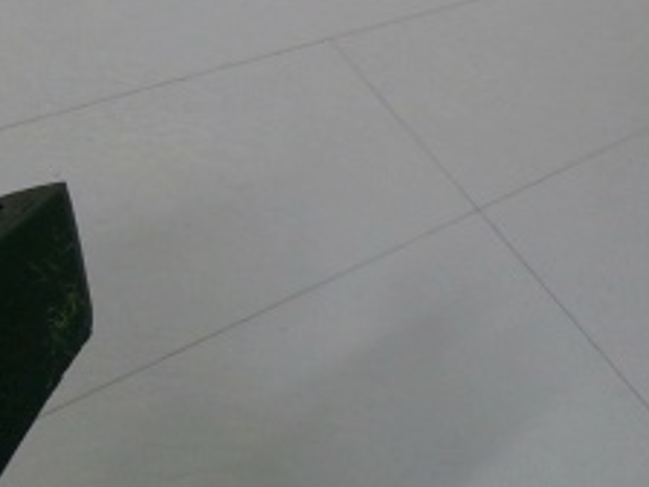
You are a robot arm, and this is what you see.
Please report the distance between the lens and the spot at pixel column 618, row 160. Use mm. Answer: around 228 mm
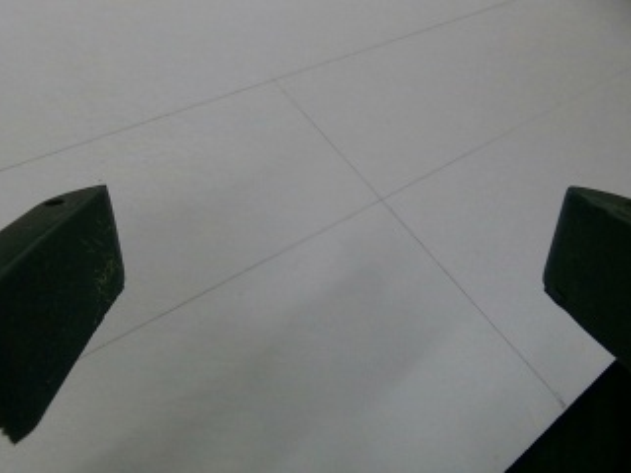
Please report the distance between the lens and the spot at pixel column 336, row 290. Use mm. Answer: around 169 mm
